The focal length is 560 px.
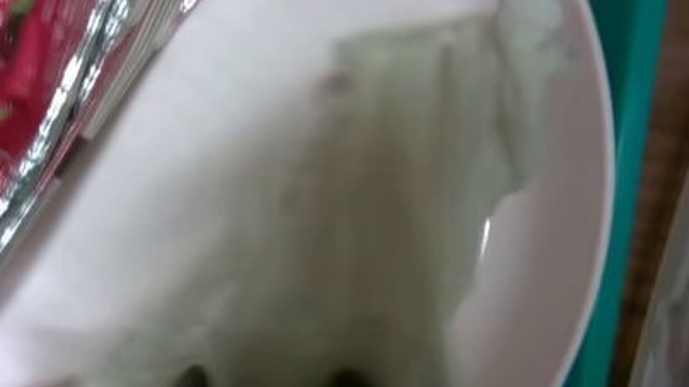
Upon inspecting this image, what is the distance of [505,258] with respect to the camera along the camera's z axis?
105 millimetres

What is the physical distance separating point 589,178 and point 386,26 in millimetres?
46

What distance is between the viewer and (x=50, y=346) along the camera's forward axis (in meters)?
0.116

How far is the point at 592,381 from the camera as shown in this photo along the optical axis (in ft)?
0.377

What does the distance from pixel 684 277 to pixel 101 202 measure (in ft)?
0.405

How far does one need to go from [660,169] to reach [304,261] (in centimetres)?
7.7

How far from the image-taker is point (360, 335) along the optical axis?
4.26 inches

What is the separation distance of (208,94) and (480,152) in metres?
0.056

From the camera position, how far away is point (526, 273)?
103mm

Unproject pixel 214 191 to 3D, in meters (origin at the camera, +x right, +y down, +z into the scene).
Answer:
(-0.028, 0.000, 0.115)

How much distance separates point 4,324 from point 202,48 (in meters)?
0.077

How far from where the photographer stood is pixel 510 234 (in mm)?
104

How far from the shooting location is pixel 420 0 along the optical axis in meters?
0.108

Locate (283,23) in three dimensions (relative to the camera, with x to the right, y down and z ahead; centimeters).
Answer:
(-1.3, -3.5, 11.4)

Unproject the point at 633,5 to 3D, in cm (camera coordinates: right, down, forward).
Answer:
(5.3, -3.5, 11.1)

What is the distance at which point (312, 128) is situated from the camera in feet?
0.374

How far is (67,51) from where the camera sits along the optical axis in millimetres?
102

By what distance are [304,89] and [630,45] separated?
0.202ft
